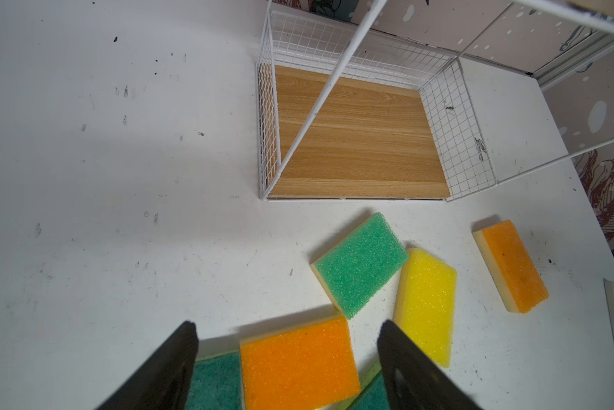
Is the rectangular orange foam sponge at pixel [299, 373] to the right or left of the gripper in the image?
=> right
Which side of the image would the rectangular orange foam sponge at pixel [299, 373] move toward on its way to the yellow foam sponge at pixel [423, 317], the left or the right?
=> right
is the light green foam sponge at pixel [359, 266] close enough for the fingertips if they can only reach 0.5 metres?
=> Yes.
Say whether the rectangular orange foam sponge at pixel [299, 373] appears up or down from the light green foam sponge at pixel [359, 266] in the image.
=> down
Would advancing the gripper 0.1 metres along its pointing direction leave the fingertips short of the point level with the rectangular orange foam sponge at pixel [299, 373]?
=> No.
